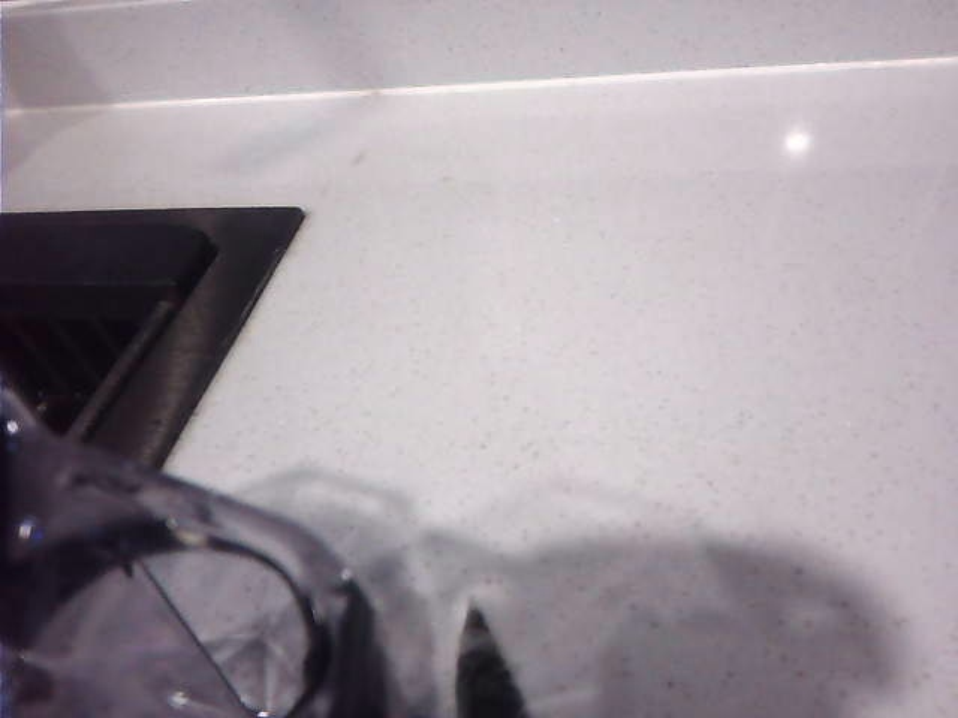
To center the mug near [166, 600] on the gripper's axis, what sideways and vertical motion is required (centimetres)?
Left: 6.7 cm, down: 5.0 cm
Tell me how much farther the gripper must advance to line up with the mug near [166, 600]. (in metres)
About 0.043 m
